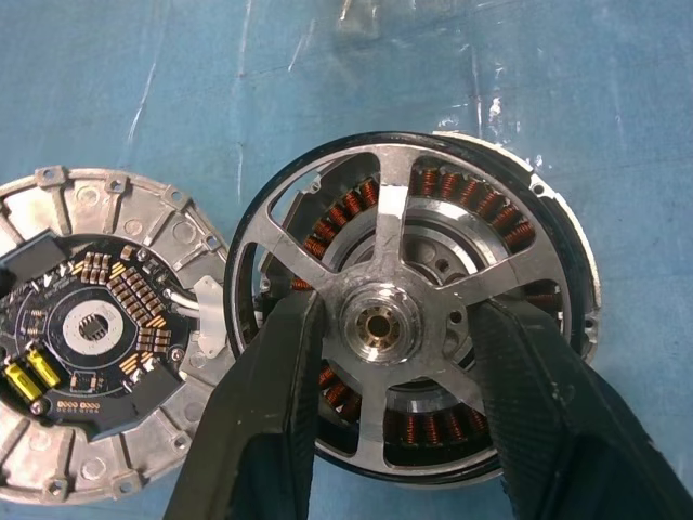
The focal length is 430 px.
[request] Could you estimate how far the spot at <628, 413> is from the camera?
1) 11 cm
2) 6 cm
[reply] 2)
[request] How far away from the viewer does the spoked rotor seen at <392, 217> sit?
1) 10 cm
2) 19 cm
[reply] 1)
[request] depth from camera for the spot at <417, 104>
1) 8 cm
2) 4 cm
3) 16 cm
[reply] 3)
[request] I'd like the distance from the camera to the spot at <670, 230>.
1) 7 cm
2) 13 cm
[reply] 2)
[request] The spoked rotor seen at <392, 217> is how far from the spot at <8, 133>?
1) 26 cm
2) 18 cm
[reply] 1)
